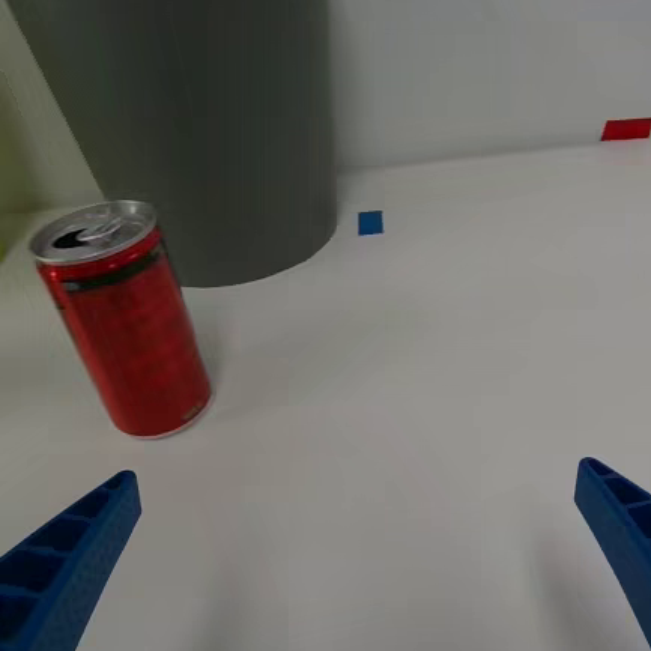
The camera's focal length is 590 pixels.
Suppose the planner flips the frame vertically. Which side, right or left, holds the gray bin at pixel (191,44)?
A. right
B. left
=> B
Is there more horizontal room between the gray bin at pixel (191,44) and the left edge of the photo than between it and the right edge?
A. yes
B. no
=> B
